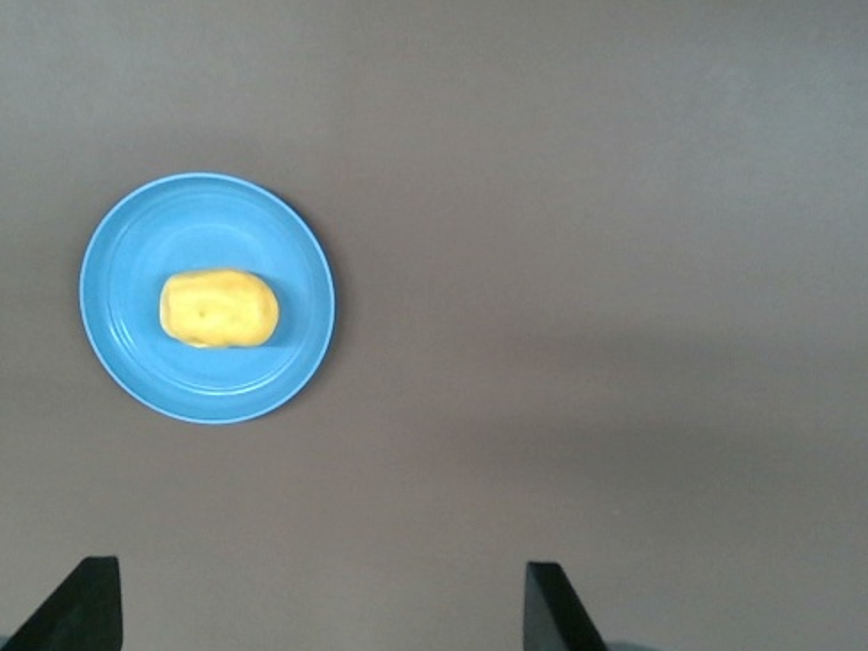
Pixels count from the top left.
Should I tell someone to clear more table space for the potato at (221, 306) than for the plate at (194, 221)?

No

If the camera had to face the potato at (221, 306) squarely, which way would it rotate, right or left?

Left

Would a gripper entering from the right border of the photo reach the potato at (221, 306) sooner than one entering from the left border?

No

